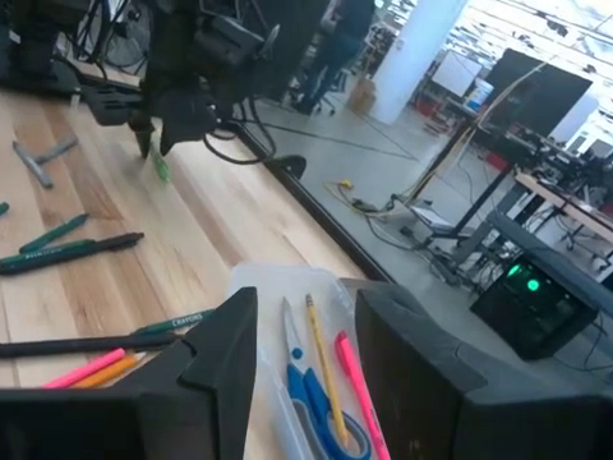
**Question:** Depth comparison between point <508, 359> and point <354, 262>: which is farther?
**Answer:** I'd go with point <508, 359>.

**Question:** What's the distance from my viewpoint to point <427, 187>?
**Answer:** Point <427, 187> sits about 3.83 m away.

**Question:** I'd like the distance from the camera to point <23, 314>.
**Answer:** 0.28 m from the camera.

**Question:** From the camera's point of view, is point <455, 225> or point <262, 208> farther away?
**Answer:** Looks like point <455, 225>.

